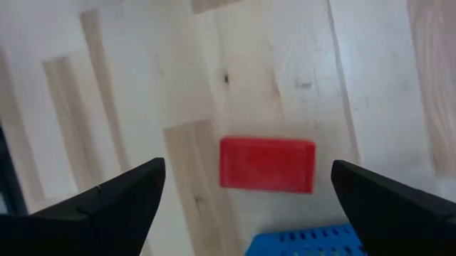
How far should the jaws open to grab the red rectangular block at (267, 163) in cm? My estimate is 3.5 cm.
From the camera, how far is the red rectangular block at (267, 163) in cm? The red rectangular block at (267, 163) sits about 15.3 cm away.
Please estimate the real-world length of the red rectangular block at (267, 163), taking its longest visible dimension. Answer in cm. Roughly 6.3 cm at its longest.
